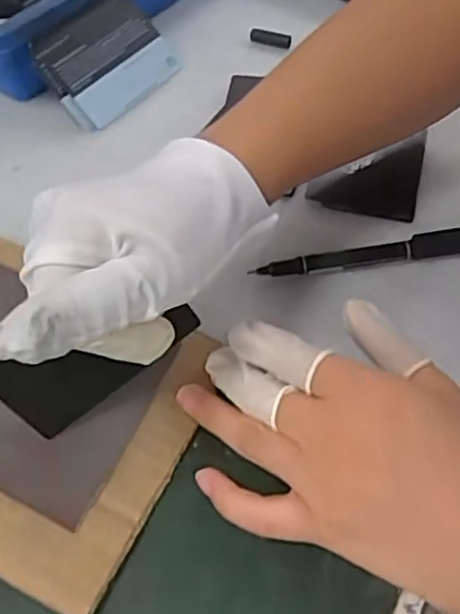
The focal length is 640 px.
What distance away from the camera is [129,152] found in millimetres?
412

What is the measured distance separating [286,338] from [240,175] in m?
0.072

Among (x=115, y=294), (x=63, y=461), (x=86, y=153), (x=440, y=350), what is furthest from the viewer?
(x=86, y=153)

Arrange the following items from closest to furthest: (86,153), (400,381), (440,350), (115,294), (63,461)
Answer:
(115,294) < (400,381) < (63,461) < (440,350) < (86,153)

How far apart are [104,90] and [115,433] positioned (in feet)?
0.781

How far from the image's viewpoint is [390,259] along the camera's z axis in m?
0.342

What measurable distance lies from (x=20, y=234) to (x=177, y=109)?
0.139 meters

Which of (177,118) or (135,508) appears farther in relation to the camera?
(177,118)

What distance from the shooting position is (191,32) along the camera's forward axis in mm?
471

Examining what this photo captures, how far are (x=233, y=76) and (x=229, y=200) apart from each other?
21.2 cm

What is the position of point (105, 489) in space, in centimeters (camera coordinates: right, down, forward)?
(-5.2, 7.6, 28.0)

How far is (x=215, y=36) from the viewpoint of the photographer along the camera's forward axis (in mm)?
466

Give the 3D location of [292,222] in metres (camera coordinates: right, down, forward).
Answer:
(0.036, -0.048, 0.357)

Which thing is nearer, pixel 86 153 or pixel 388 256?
pixel 388 256

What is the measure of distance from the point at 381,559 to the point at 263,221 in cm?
14.3

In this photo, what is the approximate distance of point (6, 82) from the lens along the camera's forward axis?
0.432 metres

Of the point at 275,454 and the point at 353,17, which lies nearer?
the point at 275,454

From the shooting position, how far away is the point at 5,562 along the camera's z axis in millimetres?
266

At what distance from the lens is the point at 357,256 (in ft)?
1.123

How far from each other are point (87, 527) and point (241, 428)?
0.073 metres

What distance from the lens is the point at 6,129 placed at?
41.8cm

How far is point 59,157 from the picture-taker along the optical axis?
40.5cm

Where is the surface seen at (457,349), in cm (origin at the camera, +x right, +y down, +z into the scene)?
(11.5, 2.1, 31.9)
